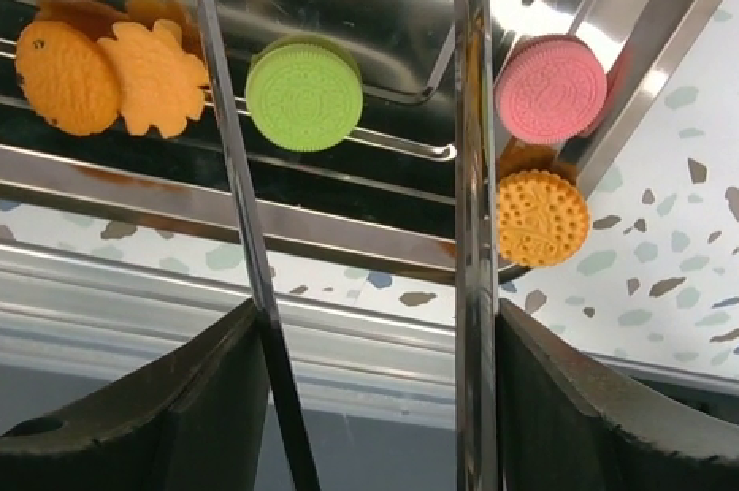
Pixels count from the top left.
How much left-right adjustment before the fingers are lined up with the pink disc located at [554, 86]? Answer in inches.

Right by 3 inches

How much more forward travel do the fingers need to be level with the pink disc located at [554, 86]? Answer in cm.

12 centimetres

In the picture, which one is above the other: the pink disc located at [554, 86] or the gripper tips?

The pink disc located at [554, 86]

